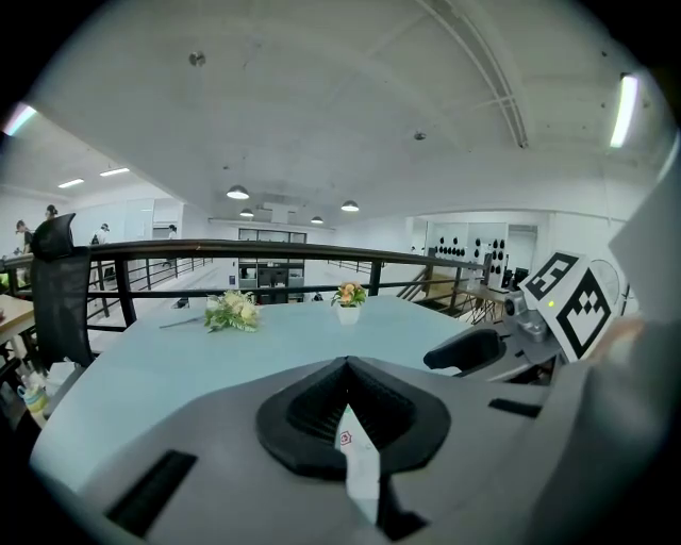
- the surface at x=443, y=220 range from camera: 4584 mm
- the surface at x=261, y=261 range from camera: 6559 mm
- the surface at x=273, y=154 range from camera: 3245 mm
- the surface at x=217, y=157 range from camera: 2814 mm
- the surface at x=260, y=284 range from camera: 6627 mm
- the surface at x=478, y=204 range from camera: 2522 mm
